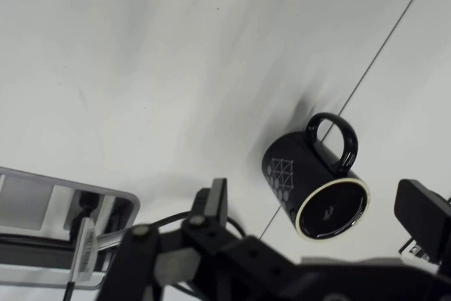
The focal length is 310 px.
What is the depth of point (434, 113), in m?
0.426
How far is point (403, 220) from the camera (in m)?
0.156
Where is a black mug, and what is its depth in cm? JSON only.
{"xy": [306, 181], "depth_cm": 29.7}
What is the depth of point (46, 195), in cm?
32.2
